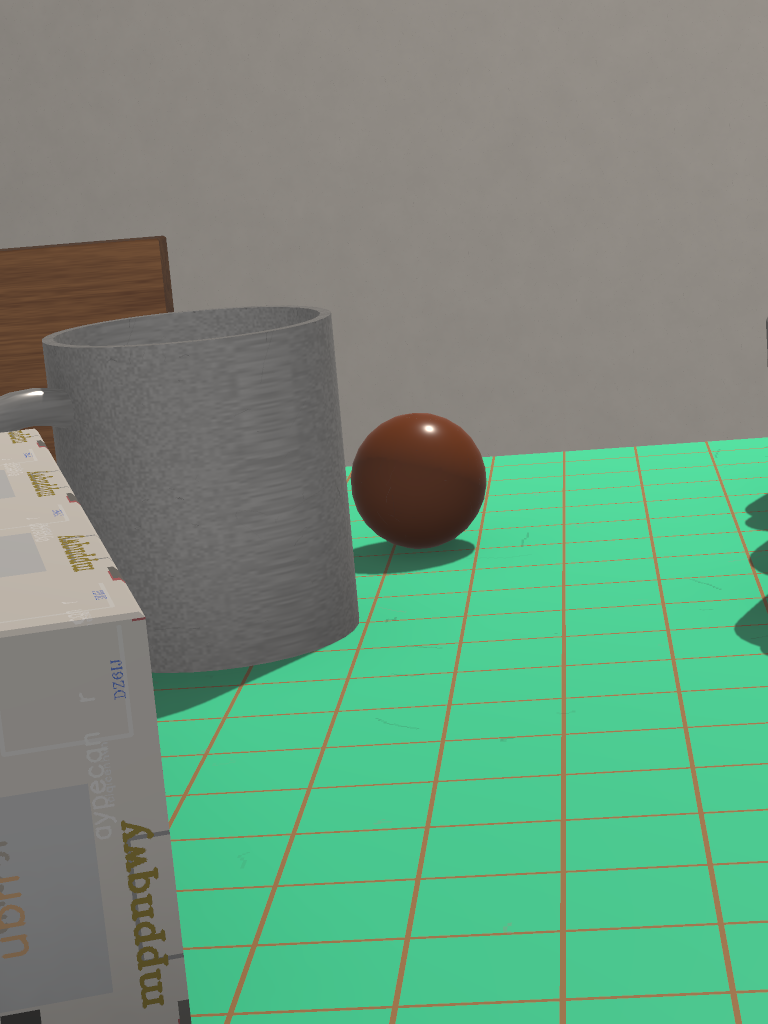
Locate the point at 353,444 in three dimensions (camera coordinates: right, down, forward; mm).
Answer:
(-59, -130, 4015)

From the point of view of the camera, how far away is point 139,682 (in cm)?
31.9

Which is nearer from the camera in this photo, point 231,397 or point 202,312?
point 231,397

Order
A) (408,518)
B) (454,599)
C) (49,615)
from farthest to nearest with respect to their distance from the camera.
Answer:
(408,518)
(454,599)
(49,615)

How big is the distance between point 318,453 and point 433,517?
0.323 feet

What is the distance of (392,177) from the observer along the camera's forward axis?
387.8 centimetres

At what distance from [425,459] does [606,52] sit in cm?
320.8

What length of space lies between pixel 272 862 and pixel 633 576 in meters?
0.22

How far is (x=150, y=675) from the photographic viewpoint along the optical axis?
0.32 metres

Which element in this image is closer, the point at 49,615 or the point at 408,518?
the point at 49,615

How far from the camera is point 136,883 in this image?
1.066 feet

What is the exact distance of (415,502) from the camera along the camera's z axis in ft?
2.10

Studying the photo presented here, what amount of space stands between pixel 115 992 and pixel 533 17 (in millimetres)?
3562

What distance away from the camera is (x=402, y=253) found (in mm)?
3905

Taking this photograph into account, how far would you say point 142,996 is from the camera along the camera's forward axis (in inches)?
12.93

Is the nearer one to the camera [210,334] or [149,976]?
[149,976]

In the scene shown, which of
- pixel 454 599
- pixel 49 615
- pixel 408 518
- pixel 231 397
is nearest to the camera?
pixel 49 615

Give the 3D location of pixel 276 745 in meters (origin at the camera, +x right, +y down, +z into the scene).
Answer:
(-0.025, 0.053, 0.477)

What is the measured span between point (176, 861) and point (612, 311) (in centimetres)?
346.8

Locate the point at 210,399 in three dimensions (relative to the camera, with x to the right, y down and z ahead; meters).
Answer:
(-0.044, -0.029, 0.530)

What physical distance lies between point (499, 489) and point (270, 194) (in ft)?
10.73

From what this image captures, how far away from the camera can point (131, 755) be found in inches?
12.64

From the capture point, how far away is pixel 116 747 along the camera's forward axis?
0.32m
